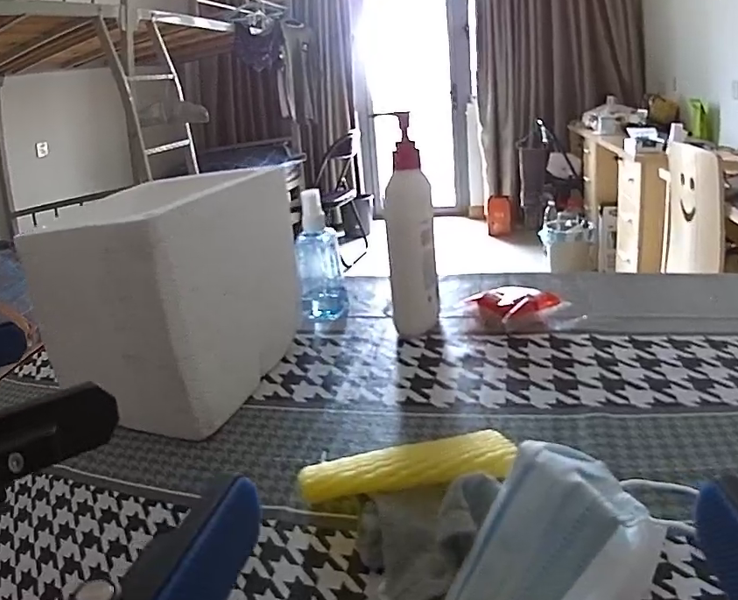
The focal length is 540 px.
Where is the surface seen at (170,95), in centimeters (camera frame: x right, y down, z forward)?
(-87.5, -85.9, 206.5)

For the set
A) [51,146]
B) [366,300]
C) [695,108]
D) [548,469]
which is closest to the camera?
[548,469]

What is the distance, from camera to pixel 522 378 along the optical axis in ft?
1.301

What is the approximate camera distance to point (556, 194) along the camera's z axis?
310.9 centimetres

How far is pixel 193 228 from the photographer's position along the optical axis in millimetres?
352

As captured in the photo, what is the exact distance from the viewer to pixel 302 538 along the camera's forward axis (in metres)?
0.273

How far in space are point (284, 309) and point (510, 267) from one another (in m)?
2.488

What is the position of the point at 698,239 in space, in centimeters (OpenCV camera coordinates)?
(78.6, -15.7, 111.9)

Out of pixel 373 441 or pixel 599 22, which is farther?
pixel 599 22

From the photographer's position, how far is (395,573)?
0.727ft

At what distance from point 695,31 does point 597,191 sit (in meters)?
1.058

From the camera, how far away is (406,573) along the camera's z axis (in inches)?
8.63

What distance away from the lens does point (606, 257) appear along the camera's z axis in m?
2.461

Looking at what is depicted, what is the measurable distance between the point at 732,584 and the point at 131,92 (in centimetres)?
211.9

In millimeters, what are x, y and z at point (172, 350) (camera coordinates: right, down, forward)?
(-134, 32, 347)

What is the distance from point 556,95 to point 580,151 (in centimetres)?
61.9

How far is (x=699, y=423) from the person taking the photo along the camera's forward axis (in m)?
0.302

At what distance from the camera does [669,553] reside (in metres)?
0.214

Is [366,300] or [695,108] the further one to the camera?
[695,108]

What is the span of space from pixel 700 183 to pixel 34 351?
132.1 cm

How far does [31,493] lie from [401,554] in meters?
0.285

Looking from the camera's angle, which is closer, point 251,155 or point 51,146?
point 51,146

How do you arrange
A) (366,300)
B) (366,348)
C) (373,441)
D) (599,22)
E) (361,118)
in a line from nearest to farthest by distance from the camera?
(373,441) < (366,348) < (366,300) < (599,22) < (361,118)
